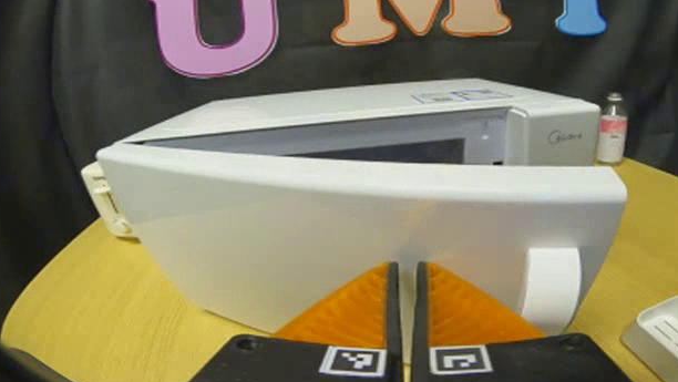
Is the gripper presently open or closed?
The gripper is nearly closed, with only a narrow gap between its fingers.

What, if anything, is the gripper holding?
The gripper does not appear to be holding anything.

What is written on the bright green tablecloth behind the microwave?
The cloth behind it is black, with colourful letters.

Distance of the small bottle at pixel column 612, row 127 from the lens? Use a full sentence.
The picture puts the small bottle at pixel column 612, row 127 at a depth of 51.6 cm.

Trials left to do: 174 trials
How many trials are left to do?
There are 174 trials left to do.

Which of the surface at column 232, row 24 and the surface at column 447, row 305 is the camera farther from? Use a full sentence.
Of the surface at column 232, row 24 and the surface at column 447, row 305, the one with the larger depth is the surface at column 232, row 24.

